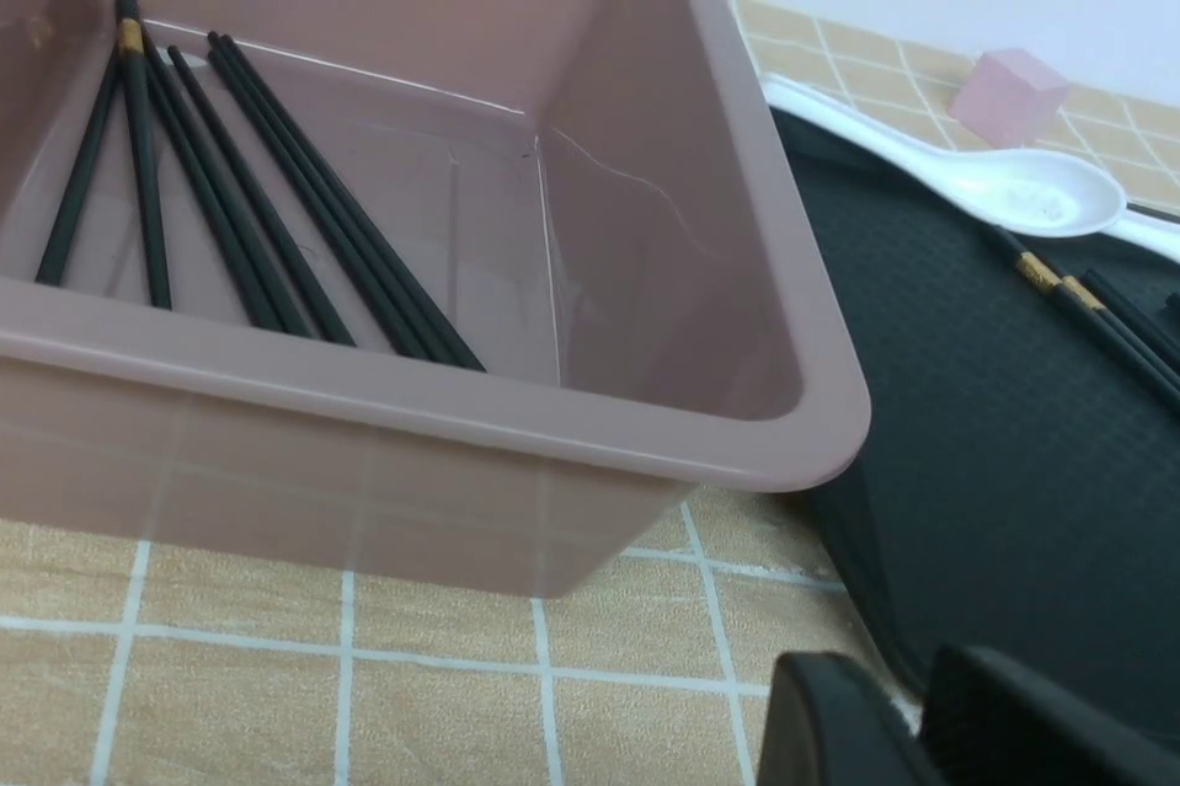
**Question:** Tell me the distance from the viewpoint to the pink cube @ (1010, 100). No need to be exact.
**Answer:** Roughly 57 centimeters.

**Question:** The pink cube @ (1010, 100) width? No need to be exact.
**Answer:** Best guess: 5 centimeters.

